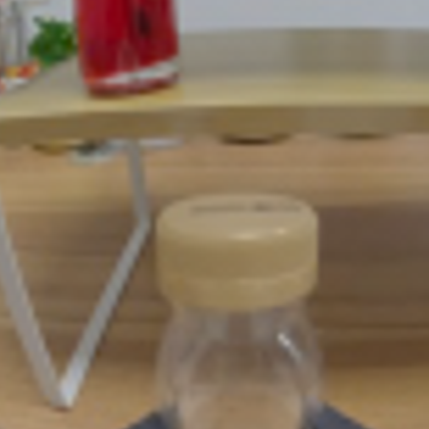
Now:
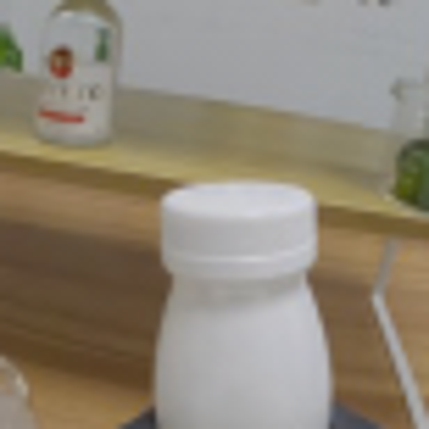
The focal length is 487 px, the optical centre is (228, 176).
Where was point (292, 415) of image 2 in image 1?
moved
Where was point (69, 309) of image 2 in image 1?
[428, 290]
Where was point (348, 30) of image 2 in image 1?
out of view
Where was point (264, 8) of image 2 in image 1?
out of view
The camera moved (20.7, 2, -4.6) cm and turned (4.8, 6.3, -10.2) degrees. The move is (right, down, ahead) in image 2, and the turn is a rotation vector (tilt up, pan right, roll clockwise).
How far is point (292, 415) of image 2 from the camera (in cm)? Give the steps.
Match in image 1: it moved, so can't triangulate
Depth ≈ 9.9 cm
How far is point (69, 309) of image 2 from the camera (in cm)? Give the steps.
Match in image 1: (428, 290)
Lens distortion: too large to triangulate
Depth ≈ 35.6 cm
